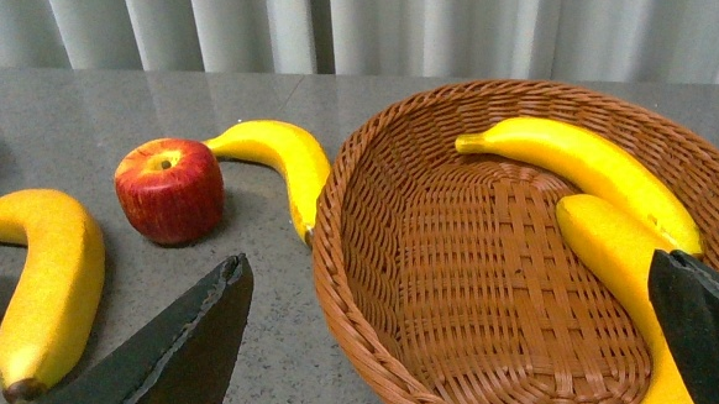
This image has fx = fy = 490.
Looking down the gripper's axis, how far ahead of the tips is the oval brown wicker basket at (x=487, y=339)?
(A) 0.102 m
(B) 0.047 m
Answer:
(A) 0.102 m
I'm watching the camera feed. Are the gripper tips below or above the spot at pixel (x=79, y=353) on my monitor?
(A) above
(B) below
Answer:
(A) above
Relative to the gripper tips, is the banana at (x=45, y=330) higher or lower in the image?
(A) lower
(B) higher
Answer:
(A) lower
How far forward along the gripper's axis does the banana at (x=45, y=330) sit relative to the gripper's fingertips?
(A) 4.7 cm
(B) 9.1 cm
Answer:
(B) 9.1 cm
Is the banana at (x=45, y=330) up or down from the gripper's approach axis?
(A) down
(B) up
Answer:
(A) down
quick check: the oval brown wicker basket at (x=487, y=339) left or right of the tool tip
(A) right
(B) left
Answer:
(A) right
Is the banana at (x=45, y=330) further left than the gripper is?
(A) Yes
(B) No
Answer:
(A) Yes
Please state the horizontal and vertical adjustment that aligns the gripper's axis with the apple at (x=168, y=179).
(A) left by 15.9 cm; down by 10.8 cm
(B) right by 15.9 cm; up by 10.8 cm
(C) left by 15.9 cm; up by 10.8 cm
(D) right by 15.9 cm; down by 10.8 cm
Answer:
(A) left by 15.9 cm; down by 10.8 cm
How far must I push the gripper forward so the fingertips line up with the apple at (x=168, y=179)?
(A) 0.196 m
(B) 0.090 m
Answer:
(A) 0.196 m
